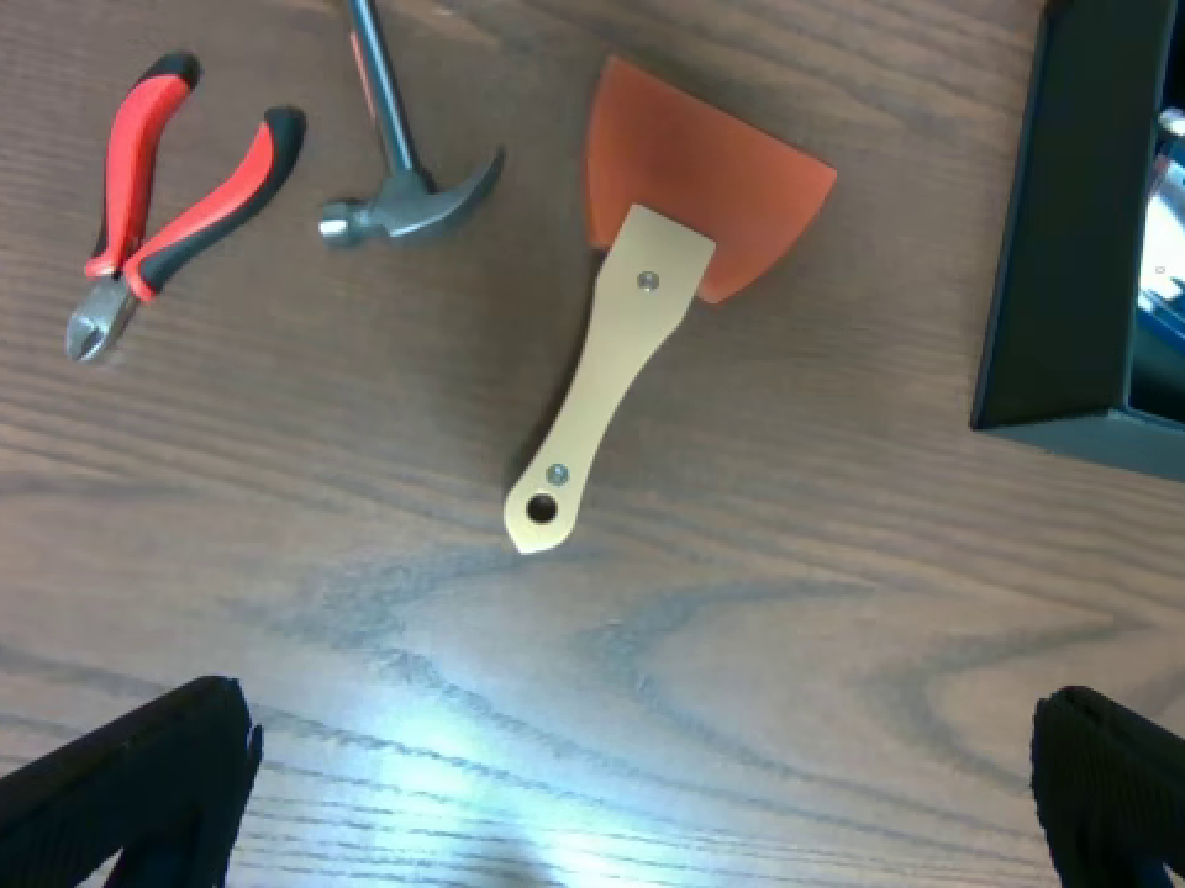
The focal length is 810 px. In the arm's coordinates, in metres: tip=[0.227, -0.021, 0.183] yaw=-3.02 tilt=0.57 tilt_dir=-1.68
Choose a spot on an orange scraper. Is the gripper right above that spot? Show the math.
Orange scraper: at (702, 193)
Where the gripper would land: (565, 592)
Gap right in the picture ≈ 0.048 m
Gap up in the picture ≈ 0.146 m
Picture right, in the arm's axes = (cos(yaw), sin(yaw)) = (cos(-3.02), sin(-3.02)) = (-0.993, -0.121)
Picture up, in the arm's axes = (-sin(yaw), cos(yaw)) = (0.121, -0.993)
Move = gap right · picture right + gap up · picture up = 0.048 · (-0.993, -0.121) + 0.146 · (0.121, -0.993) = (-0.030, -0.151) m
New position = tip + move = (0.227, -0.021) + (-0.030, -0.151) = (0.197, -0.172) m
Distance to move = √((-0.030)² + (-0.151)²) = 0.154 m
Lined up (within 0.02 m)? 0.154 ≥ 0.02, so no
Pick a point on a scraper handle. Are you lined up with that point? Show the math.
Scraper handle: at (652, 270)
Where the gripper would land: (565, 592)
Gap right in the picture ≈ 0.029 m
Gap up in the picture ≈ 0.114 m
Picture right, in the arm's axes = (cos(yaw), sin(yaw)) = (cos(-3.02), sin(-3.02)) = (-0.993, -0.121)
Picture up, in the arm's axes = (-sin(yaw), cos(yaw)) = (0.121, -0.993)
Move = gap right · picture right + gap up · picture up = 0.029 · (-0.993, -0.121) + 0.114 · (0.121, -0.993) = (-0.015, -0.117) m
New position = tip + move = (0.227, -0.021) + (-0.015, -0.117) = (0.212, -0.138) m
Distance to move = √((-0.015)² + (-0.117)²) = 0.118 m
Lined up (within 0.02 m)? 0.118 ≥ 0.02, so no
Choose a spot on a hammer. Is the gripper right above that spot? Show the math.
Hammer: at (411, 210)
Where the gripper would land: (565, 592)
Gap right in the picture ≈ -0.055 m
Gap up in the picture ≈ 0.133 m
Picture right, in the arm's axes = (cos(yaw), sin(yaw)) = (cos(-3.02), sin(-3.02)) = (-0.993, -0.121)
Picture up, in the arm's axes = (-sin(yaw), cos(yaw)) = (0.121, -0.993)
Move = gap right · picture right + gap up · picture up = -0.055 · (-0.993, -0.121) + 0.133 · (0.121, -0.993) = (0.071, -0.125) m
New position = tip + move = (0.227, -0.021) + (0.071, -0.125) = (0.298, -0.146) m
Distance to move = √(0.071² + (-0.125)²) = 0.144 m
Lined up (within 0.02 m)? 0.144 ≥ 0.02, so no
